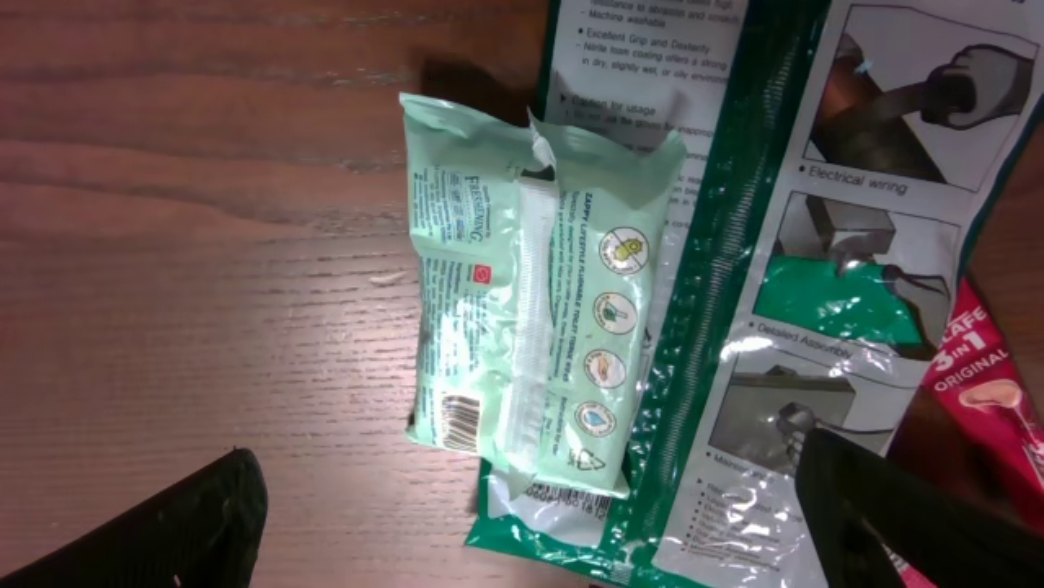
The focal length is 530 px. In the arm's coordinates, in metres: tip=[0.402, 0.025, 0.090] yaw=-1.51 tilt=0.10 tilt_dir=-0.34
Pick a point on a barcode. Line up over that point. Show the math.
Barcode: at (459, 405)
Going straight down, the gripper lands at: (509, 331)
Gap right in the image ~ -0.016 m
Gap up in the image ~ -0.031 m
Image right, in the arm's axes = (cos(yaw), sin(yaw)) = (cos(-1.51), sin(-1.51)) = (0.061, -0.998)
Image up, in the arm's axes = (-sin(yaw), cos(yaw)) = (0.998, 0.061)
Move = gap right * image right + gap up * image up = -0.016 * (0.061, -0.998) + (-0.031) * (0.998, 0.061) = (-0.032, 0.014) m
Goal = tip + move = (0.402, 0.025) + (-0.032, 0.014) = (0.370, 0.039) m
Length of the move = sqrt((-0.032)**2 + 0.014**2) = 0.035 m
Lined up before the move (within 0.02 m)? 0.035 >= 0.02, so no
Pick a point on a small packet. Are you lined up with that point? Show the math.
Small packet: at (539, 203)
Going straight down, the gripper lands at: (509, 331)
Gap right in the image ~ 0.007 m
Gap up in the image ~ 0.040 m
Image right, in the arm's axes = (cos(yaw), sin(yaw)) = (cos(-1.51), sin(-1.51)) = (0.061, -0.998)
Image up, in the arm's axes = (-sin(yaw), cos(yaw)) = (0.998, 0.061)
Move = gap right * image right + gap up * image up = 0.007 * (0.061, -0.998) + 0.040 * (0.998, 0.061) = (0.040, -0.005) m
Goal = tip + move = (0.402, 0.025) + (0.040, -0.005) = (0.442, 0.020) m
Length of the move = sqrt(0.040**2 + (-0.005)**2) = 0.040 m
Lined up (within 0.02 m)? 0.040 >= 0.02, so no
